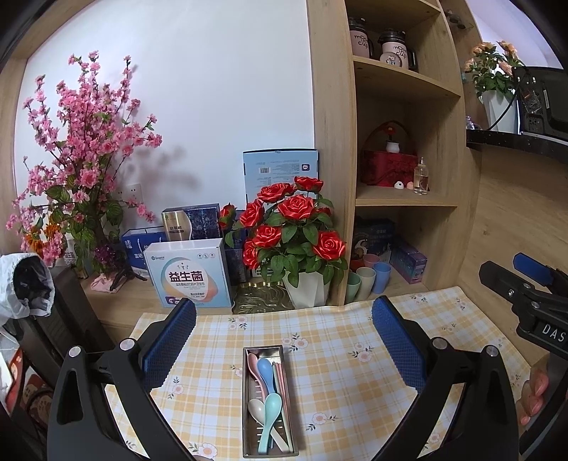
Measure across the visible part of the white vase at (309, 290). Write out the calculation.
Real size ≈ 12.8 cm
Edges: (286, 290), (328, 290)
Size in the image = 328 - 286 = 42 px
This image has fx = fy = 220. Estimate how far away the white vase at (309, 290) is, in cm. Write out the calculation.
Depth = focal length · real size / size in the image = 220 · 12.8 / 42 = 67.0 cm
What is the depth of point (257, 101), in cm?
73.8
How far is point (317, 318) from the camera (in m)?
0.62
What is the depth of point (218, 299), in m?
0.71
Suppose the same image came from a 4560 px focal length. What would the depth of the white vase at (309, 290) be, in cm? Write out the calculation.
Depth = focal length · real size / size in the image = 4560 · 12.8 / 42 = 1389.7 cm
